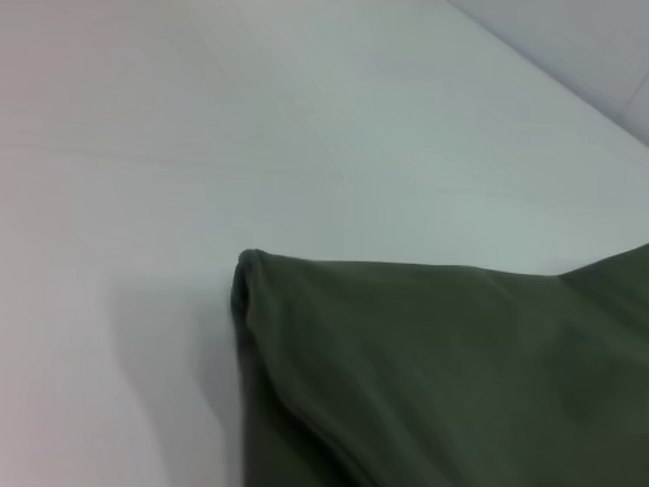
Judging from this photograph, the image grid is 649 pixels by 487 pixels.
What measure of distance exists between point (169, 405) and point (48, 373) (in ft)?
0.130

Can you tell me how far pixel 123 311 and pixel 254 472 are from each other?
0.269ft

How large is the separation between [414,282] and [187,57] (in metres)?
0.249

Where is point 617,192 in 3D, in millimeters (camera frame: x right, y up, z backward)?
(272, 48, -714)

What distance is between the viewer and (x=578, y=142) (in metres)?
0.810

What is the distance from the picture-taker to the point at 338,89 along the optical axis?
61.6cm

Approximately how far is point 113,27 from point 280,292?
0.917ft

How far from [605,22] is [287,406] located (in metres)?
0.880

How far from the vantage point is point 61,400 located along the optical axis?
24.5 cm

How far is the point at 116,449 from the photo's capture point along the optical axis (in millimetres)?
238

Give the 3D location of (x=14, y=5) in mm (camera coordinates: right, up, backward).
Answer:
(-190, 147, -488)

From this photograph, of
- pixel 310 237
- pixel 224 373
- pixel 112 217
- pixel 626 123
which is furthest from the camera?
pixel 626 123

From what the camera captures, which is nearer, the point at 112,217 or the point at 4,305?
the point at 4,305

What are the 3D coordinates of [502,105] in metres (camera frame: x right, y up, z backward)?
(0.184, 0.143, -0.802)

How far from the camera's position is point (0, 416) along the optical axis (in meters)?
0.230

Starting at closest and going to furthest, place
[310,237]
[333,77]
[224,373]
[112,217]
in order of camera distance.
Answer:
[224,373] < [112,217] < [310,237] < [333,77]

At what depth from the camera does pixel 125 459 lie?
9.31 inches

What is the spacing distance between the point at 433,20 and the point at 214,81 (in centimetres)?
57.1

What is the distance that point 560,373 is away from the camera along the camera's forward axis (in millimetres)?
376

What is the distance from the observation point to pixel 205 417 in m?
0.263

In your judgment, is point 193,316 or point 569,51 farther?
point 569,51

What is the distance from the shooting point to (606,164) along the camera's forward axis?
78.3 centimetres

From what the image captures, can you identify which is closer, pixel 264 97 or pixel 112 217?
pixel 112 217
